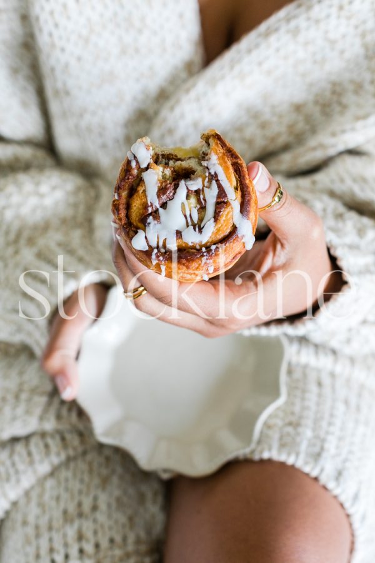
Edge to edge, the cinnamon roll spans 8.8cm.
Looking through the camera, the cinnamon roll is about 42.1cm away.
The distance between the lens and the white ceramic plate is 62.3cm.
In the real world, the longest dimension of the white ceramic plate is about 17.2cm.
